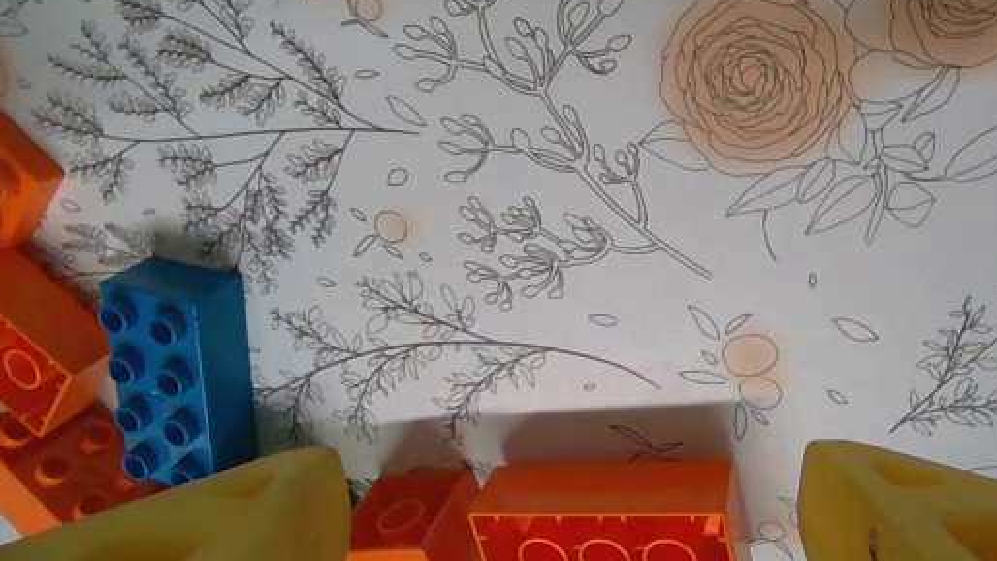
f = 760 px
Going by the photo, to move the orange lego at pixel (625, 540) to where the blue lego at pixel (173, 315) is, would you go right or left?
left
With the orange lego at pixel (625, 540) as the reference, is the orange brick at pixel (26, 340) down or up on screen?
up
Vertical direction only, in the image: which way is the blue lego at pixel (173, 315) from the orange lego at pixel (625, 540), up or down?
up
